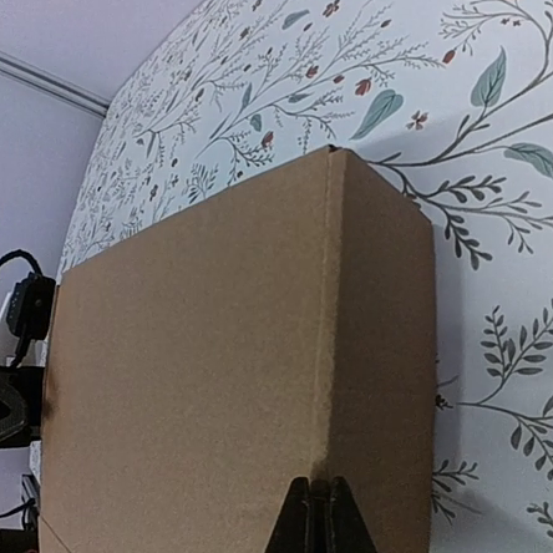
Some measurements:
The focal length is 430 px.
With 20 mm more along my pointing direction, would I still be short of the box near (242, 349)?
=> yes
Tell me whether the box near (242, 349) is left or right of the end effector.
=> left
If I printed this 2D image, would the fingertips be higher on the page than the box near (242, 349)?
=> no
